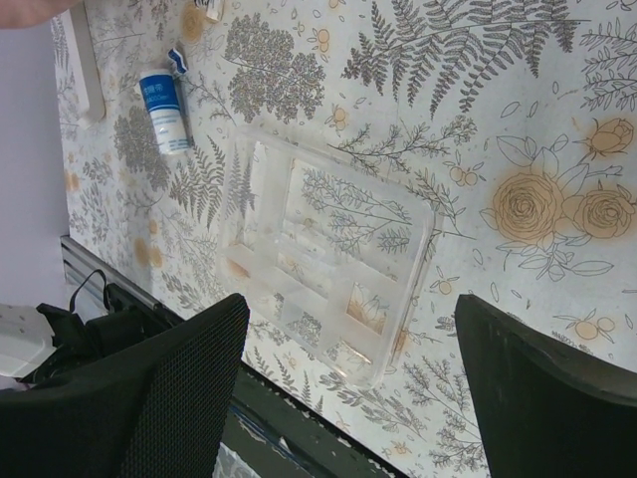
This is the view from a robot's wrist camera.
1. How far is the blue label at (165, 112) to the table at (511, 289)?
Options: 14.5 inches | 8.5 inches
14.5 inches
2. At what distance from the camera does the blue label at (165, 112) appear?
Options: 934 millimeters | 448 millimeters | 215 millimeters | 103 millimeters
448 millimeters
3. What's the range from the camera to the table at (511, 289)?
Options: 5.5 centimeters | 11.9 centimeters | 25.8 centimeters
25.8 centimeters
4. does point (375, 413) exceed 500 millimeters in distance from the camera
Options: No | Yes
No
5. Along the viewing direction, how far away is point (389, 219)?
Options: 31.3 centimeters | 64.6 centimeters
31.3 centimeters
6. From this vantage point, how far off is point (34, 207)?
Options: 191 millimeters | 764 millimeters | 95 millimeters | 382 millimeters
764 millimeters
